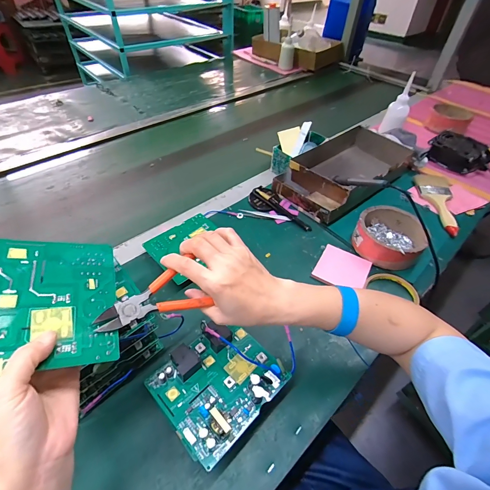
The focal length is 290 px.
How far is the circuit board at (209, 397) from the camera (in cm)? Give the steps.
Edges: (278, 359), (191, 457)
True span parallel to the image plane ≈ 15.1 cm
Apparent span = √((278 − 191)² + (457 − 359)²) = 131 px
Depth = focal length × true span ÷ apparent span = 290 × 15.1 ÷ 131 = 33.4 cm
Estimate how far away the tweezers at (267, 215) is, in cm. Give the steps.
Edges: (238, 211), (290, 219)
True span parallel to the image plane ≈ 11.2 cm
Apparent span = √((290 − 238)² + (219 − 211)²) = 53 px
Depth = focal length × true span ÷ apparent span = 290 × 11.2 ÷ 53 = 61.3 cm
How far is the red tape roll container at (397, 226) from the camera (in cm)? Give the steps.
Edges: (351, 240), (427, 240)
True span parallel to the image plane ≈ 14.7 cm
Apparent span = 427 − 351 = 76 px
Depth = focal length × true span ÷ apparent span = 290 × 14.7 ÷ 76 = 56.1 cm
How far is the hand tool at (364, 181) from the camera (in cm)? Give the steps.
Edges: (333, 180), (390, 183)
True span parallel to the image plane ≈ 11.3 cm
Apparent span = √((390 − 333)² + (183 − 180)²) = 57 px
Depth = focal length × true span ÷ apparent span = 290 × 11.3 ÷ 57 = 57.5 cm
